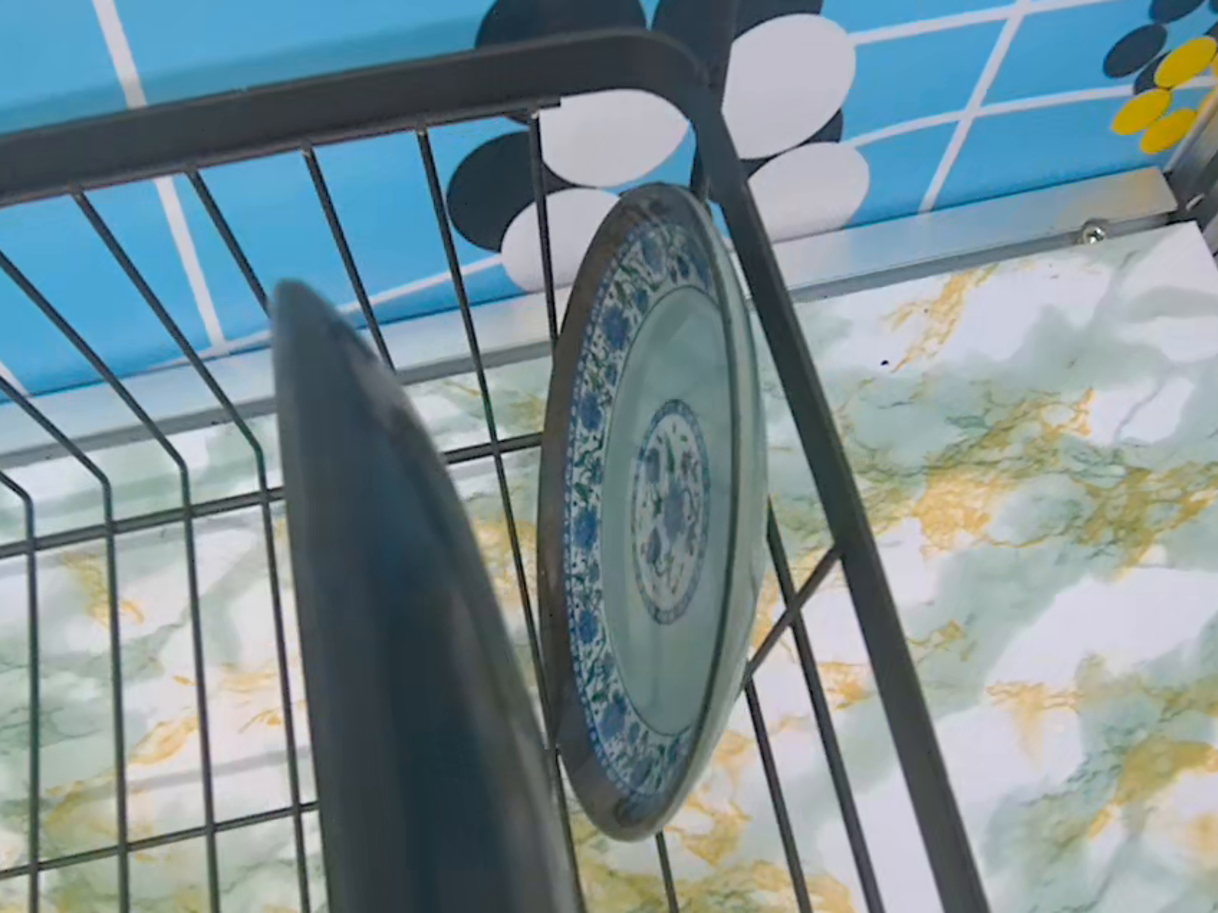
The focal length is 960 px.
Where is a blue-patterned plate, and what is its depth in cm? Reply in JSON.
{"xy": [658, 442], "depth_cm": 25.2}
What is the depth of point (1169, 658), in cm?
31.4
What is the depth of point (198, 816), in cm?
30.8
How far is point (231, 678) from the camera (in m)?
0.324
